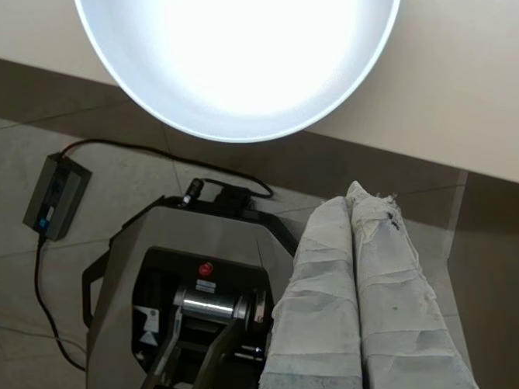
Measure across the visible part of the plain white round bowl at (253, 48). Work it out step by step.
Physical size ≈ 10.1 cm
Endpoints: (95, 48), (382, 48)
Size in the image = 382 − 95 = 287 px
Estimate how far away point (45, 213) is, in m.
1.30
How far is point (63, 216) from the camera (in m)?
1.30
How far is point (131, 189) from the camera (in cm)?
130.4
